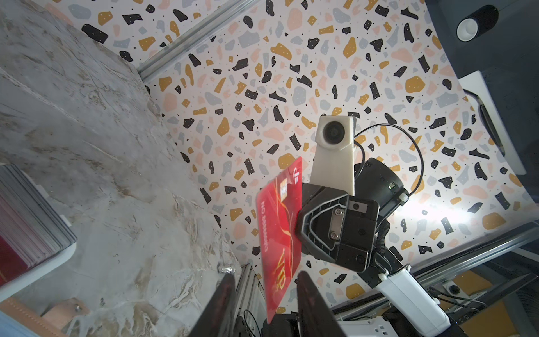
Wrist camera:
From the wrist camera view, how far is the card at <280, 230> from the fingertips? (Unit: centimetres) Roughly 2.5 centimetres.
